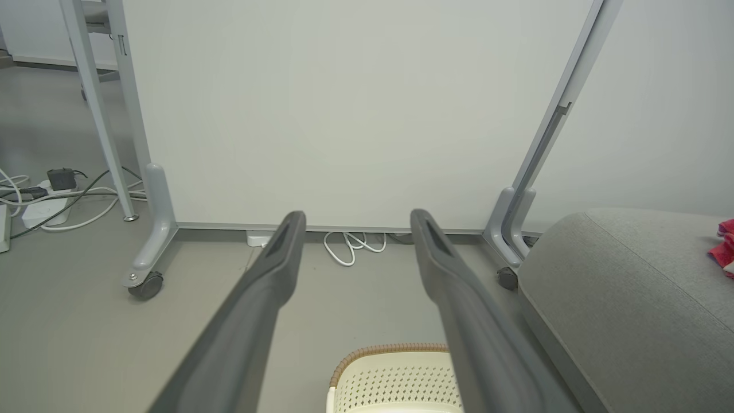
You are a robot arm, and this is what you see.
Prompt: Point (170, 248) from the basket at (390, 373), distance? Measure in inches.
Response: ~26.1 inches

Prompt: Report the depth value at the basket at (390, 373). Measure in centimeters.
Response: ~45.5 centimeters

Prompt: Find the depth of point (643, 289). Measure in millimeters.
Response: ~410 millimeters

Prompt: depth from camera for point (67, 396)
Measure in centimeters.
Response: ~42.9 centimeters

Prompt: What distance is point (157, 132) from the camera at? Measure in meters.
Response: ~0.607 meters

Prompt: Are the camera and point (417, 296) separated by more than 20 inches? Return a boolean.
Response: true

